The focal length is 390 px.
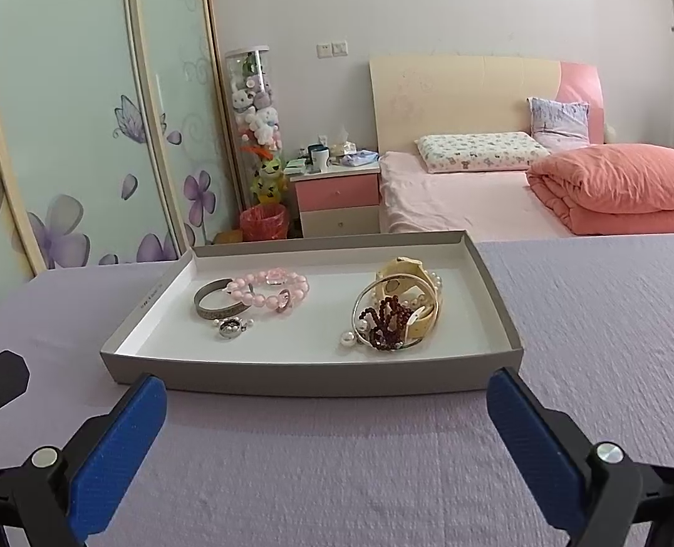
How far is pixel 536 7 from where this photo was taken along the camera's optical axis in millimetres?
1686

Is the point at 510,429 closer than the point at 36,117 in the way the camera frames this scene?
Yes

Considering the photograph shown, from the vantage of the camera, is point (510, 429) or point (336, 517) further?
point (336, 517)

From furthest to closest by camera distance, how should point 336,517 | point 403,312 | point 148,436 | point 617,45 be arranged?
point 617,45, point 403,312, point 336,517, point 148,436

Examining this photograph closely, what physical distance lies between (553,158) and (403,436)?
138.7cm

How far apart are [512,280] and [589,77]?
7.702 feet

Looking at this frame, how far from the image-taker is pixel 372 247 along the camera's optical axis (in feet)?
1.41

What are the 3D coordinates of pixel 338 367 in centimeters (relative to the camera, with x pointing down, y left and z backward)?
(6.1, -0.1, -24.6)

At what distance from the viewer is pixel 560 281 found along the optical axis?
1.163ft

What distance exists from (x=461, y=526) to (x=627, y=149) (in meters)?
1.46

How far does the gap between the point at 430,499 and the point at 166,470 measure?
16.6cm

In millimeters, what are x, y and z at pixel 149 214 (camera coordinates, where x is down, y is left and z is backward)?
(-228, 741, -1389)

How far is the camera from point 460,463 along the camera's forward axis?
0.20m

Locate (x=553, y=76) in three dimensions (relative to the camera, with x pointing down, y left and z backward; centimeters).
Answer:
(-116.9, -131.3, -183.6)

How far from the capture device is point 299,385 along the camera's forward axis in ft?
0.84

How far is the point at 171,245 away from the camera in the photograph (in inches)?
61.25

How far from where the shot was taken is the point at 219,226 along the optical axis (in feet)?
6.71

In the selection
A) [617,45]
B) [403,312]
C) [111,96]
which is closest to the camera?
[403,312]

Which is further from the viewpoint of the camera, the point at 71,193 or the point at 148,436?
the point at 71,193

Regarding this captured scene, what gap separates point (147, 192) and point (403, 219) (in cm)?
99.2

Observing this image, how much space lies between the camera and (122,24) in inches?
42.98

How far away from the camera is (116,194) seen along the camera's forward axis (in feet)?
3.85

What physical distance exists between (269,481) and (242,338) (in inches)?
5.99
